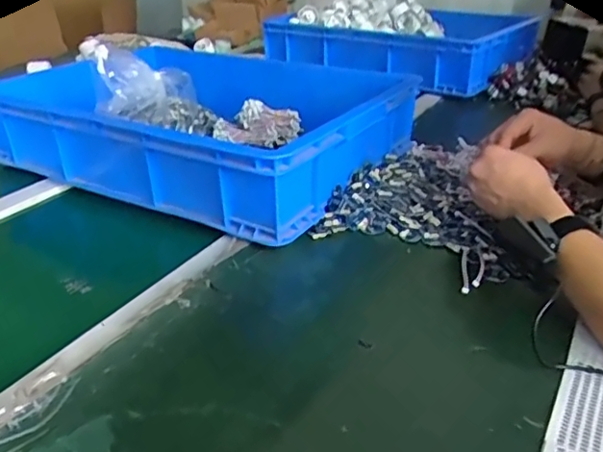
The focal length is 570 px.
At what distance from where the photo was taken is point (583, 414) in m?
0.44

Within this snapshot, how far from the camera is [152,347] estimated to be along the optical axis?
0.51 metres

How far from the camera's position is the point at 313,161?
2.187 ft

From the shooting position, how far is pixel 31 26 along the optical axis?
2184 mm

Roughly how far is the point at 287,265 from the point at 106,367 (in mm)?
231

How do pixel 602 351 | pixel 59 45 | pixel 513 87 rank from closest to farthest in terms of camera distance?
pixel 602 351 < pixel 513 87 < pixel 59 45

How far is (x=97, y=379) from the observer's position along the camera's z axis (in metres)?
0.47

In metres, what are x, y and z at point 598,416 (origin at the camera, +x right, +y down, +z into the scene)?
(0.234, 0.151, 0.444)

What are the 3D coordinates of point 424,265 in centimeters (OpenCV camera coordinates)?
(14.0, 4.6, 64.4)

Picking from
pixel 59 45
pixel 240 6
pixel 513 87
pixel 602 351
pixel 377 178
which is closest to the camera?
pixel 602 351

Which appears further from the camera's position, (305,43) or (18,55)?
(18,55)

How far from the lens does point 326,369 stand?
491 millimetres

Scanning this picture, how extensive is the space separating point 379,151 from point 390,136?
0.116ft

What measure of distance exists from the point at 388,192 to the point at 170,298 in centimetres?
34.9

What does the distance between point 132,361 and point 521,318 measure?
0.36 meters

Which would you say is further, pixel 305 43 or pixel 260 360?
pixel 305 43

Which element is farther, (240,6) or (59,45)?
(59,45)

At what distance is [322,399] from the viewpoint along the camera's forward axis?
45.7cm

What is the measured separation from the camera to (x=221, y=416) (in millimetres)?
442

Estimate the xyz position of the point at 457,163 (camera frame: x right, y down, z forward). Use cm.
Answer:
(24.1, -9.7, 87.5)

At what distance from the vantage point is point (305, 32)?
1.39 meters

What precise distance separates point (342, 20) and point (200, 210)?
89.2 centimetres

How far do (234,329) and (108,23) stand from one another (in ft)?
6.40
